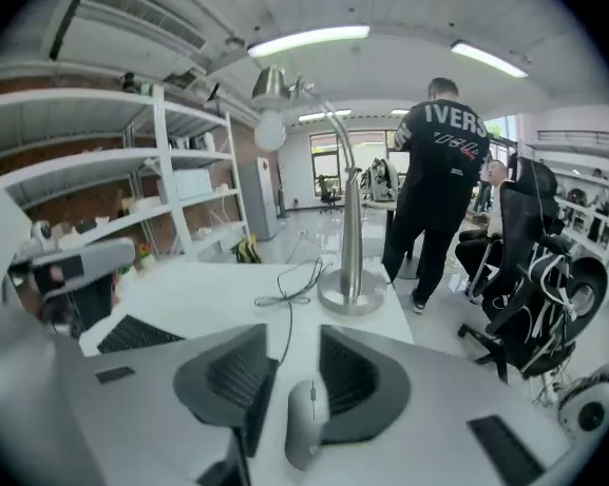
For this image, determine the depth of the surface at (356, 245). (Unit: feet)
0.9 ft.
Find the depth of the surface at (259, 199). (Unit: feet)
9.4 ft.
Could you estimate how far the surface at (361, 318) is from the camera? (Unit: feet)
0.9 ft.
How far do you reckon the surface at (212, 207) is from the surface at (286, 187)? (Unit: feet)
12.8 ft.
